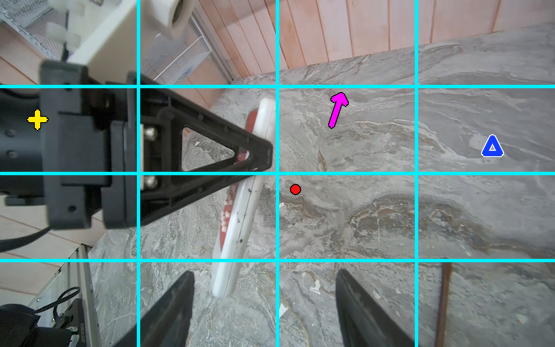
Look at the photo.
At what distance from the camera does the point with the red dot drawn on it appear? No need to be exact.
31 centimetres

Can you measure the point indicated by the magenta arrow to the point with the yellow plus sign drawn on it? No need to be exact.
41 centimetres

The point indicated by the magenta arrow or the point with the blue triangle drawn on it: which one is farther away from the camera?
the point indicated by the magenta arrow

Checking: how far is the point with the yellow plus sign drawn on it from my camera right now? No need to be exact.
9 centimetres

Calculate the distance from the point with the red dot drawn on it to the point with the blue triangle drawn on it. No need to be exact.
23 centimetres

